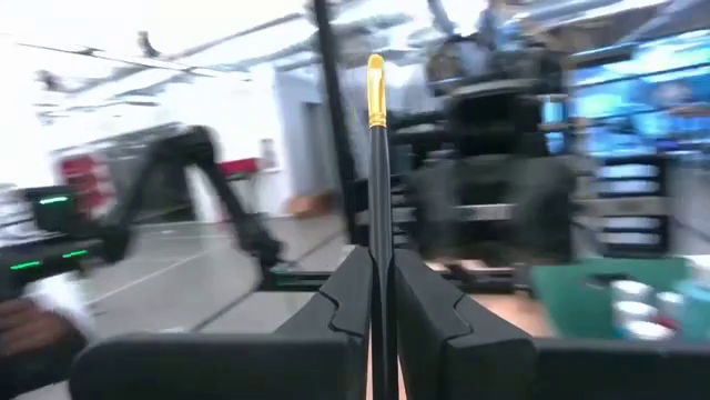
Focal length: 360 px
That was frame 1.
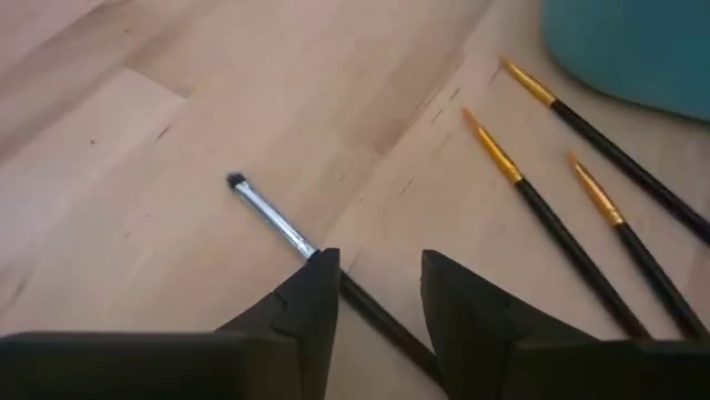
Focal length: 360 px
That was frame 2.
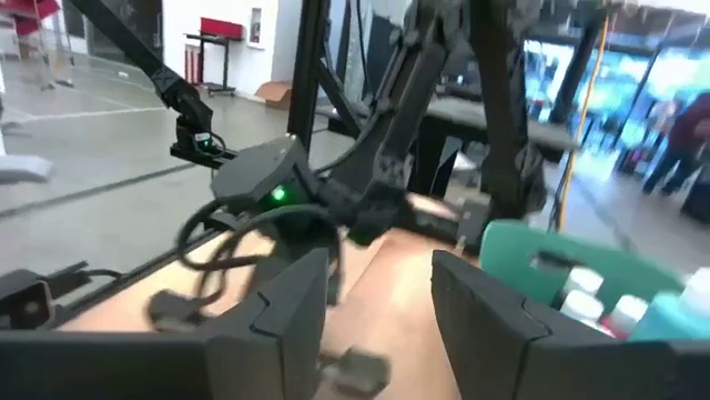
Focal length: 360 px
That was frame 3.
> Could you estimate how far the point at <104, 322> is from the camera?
1.0 ft
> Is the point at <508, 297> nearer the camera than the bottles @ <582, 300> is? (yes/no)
yes
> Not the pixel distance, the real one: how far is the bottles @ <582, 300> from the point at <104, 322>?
1.4 ft
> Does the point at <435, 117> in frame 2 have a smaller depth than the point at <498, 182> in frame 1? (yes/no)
yes
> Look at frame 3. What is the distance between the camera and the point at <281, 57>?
17.6 ft
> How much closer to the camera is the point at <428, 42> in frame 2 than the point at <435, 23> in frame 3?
0.4 ft
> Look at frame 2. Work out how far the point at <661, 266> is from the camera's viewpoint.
0.4 ft
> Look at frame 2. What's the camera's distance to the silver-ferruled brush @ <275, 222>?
0.4 ft
